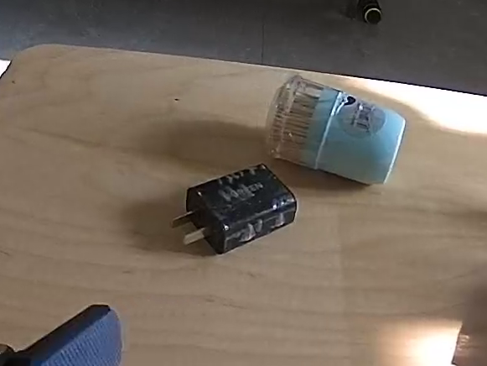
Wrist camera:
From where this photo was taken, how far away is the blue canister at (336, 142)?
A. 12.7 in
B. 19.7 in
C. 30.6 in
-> A.
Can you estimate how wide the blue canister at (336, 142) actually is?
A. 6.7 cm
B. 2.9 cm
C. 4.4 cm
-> C.
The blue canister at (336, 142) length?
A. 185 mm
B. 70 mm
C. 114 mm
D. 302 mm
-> B.
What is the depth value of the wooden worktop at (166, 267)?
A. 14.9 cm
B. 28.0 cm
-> B.
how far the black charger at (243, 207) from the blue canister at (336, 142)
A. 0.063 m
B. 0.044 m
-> A.
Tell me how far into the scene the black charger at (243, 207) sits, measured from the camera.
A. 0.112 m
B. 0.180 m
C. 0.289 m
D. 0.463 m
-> C.
